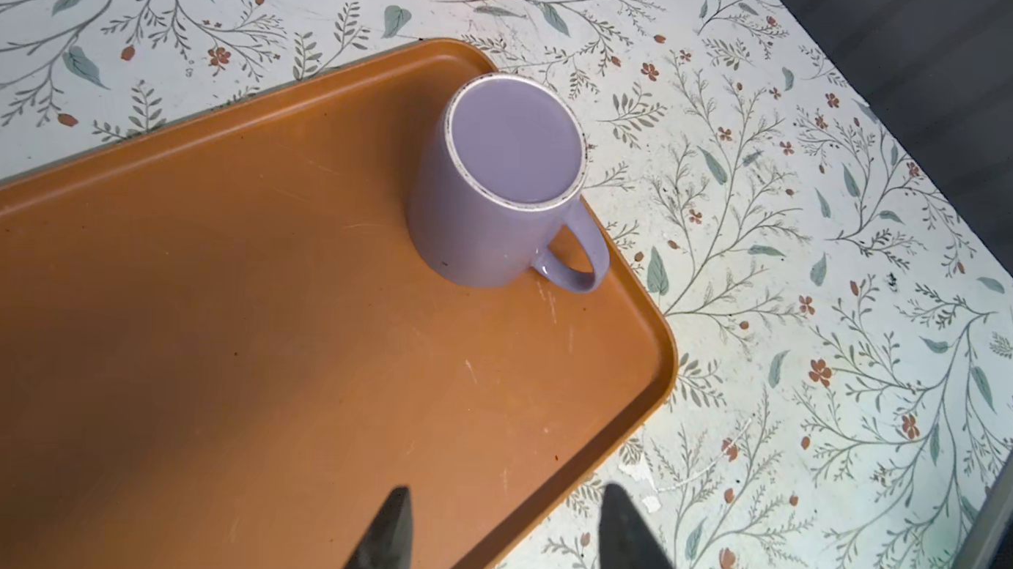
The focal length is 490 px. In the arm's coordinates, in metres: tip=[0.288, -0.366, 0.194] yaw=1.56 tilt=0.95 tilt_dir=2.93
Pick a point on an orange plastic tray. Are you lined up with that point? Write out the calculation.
Orange plastic tray: pixel (105, 362)
Going straight down, the gripper lands at: (404, 501)
Gap right in the image: about -0.144 m
Gap up in the image: about 0.056 m
Image right, in the arm's axes = (cos(yaw), sin(yaw)) = (cos(1.56), sin(1.56)) = (0.011, 1.000)
Image up, in the arm's axes = (-sin(yaw), cos(yaw)) = (-1.000, 0.011)
Move = gap right * image right + gap up * image up = -0.144 * (0.011, 1.000) + 0.056 * (-1.000, 0.011) = (-0.058, -0.143) m
Target = tip + move = (0.288, -0.366) + (-0.058, -0.143) = (0.230, -0.509) m
Distance to move = sqrt((-0.058)^2 + (-0.143)^2) = 0.154 m
Lined up (within 0.02 m)? 0.154 >= 0.02, so no
